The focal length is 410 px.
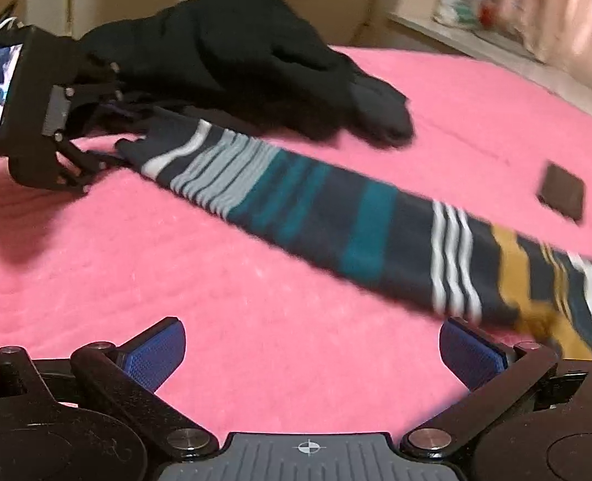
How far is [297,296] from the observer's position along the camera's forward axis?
29.8cm

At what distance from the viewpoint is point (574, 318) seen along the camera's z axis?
0.966ft

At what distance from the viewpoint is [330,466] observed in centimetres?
5.6

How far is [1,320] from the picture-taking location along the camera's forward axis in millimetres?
228

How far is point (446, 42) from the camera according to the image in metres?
1.552

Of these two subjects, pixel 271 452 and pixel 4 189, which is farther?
pixel 4 189

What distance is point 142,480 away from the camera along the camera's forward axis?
2.07 inches

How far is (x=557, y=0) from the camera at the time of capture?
154.8 cm

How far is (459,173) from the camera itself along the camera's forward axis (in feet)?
1.658

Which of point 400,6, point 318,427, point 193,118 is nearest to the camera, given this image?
point 318,427

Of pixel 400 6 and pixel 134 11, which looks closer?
pixel 134 11

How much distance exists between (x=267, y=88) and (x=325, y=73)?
80mm

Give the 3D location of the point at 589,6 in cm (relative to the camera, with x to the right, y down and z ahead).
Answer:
(149.6, -118.9, 146.4)

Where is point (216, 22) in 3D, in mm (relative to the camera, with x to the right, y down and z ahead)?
(-98, -259, 441)

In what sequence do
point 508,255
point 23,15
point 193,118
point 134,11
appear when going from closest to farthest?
1. point 508,255
2. point 193,118
3. point 23,15
4. point 134,11

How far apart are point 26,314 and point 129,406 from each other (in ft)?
0.748

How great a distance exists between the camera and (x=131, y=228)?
0.321 m

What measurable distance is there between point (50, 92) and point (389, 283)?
300mm

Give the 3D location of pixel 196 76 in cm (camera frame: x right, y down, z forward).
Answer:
(-11.1, -17.9, 42.3)

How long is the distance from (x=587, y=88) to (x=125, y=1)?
84.16 inches

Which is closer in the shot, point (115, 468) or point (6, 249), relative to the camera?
point (115, 468)

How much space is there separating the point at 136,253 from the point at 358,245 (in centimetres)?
17.4

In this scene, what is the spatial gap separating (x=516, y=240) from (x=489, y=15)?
2140 millimetres
